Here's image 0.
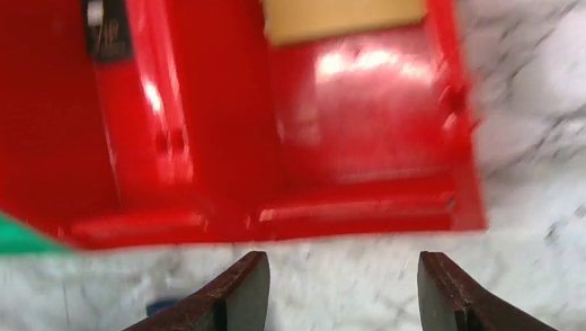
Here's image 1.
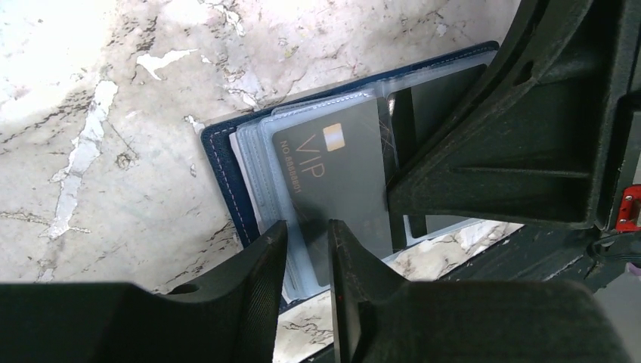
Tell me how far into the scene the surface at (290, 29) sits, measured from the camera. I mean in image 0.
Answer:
around 25.1 centimeters
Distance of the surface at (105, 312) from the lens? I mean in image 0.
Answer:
around 35.3 centimeters
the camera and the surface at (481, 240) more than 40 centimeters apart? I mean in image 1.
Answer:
no
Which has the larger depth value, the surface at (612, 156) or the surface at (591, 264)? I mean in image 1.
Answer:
the surface at (591, 264)
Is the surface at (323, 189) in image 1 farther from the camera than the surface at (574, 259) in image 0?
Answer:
no
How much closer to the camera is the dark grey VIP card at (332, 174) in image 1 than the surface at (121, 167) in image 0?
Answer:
18.3 centimeters
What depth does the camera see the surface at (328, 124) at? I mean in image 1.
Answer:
around 13.9 centimeters
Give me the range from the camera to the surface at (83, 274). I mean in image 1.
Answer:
around 13.2 centimeters
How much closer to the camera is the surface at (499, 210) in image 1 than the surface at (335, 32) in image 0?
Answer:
10.1 centimeters
